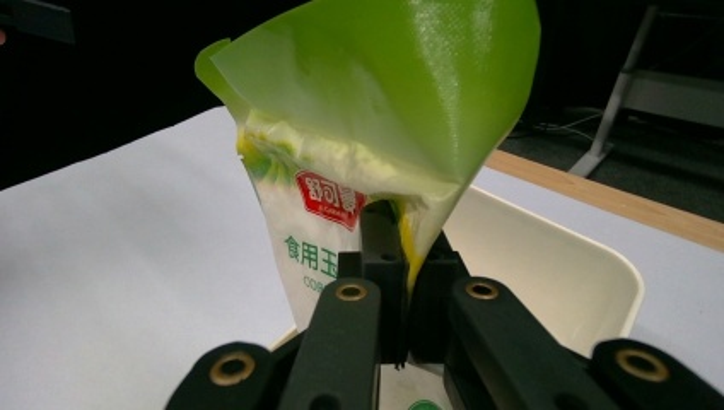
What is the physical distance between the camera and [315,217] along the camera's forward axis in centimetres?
12.7

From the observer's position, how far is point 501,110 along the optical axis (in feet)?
0.229

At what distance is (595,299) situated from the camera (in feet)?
0.728

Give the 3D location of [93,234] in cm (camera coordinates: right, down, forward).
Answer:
(-27.8, 3.0, 38.3)

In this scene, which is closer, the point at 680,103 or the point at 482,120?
the point at 482,120

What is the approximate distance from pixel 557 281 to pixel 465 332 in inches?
8.22

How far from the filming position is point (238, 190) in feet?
1.430

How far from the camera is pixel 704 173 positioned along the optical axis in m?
1.466

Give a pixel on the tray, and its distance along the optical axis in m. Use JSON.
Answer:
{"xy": [545, 257], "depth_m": 0.243}

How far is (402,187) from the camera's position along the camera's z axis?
84mm

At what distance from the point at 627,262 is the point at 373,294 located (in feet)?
0.649

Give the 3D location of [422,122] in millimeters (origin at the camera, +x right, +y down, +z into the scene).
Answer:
(13, -17, 76)

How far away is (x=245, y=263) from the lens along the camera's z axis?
34.4 centimetres

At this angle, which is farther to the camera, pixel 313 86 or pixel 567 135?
pixel 567 135

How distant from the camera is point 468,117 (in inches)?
2.80

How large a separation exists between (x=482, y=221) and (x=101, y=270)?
1.127 ft

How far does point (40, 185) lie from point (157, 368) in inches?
13.48

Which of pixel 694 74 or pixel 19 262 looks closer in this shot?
pixel 19 262

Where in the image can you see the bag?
(385,120)
